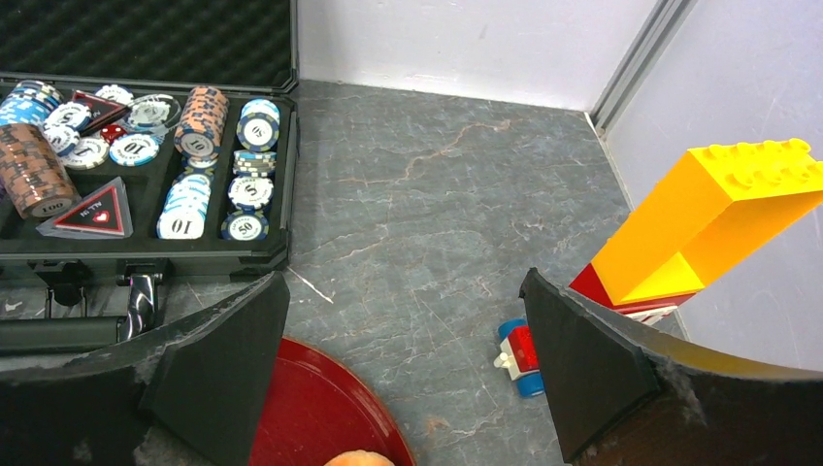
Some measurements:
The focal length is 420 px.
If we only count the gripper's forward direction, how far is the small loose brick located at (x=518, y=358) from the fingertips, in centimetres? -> 5.5
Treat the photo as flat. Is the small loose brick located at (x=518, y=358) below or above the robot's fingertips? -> below
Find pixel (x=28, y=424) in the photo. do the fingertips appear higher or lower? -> higher
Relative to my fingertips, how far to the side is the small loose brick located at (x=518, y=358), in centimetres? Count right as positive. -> 9.0
